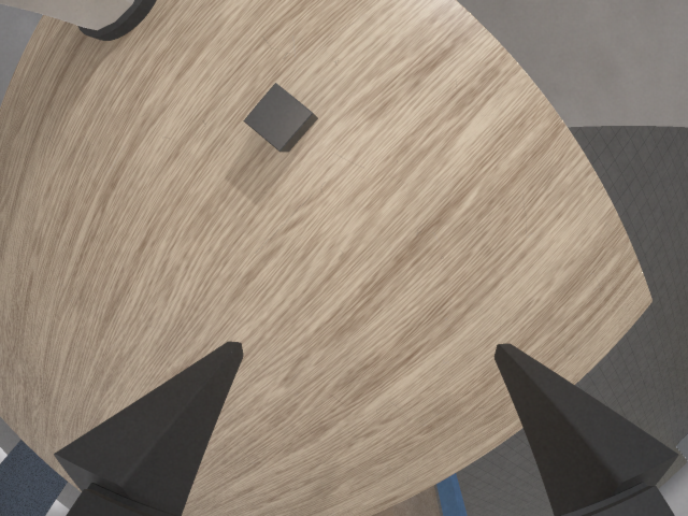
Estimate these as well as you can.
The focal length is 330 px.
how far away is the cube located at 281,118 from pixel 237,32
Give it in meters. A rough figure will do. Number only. 0.09
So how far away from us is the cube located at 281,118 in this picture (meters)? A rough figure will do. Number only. 0.18
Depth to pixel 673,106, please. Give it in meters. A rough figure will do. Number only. 0.31
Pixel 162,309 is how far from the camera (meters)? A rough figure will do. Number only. 0.26
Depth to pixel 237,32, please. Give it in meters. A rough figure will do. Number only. 0.19
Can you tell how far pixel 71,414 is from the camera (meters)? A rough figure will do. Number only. 0.33
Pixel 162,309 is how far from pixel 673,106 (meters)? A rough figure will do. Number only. 0.80
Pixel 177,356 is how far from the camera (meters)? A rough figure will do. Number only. 0.28
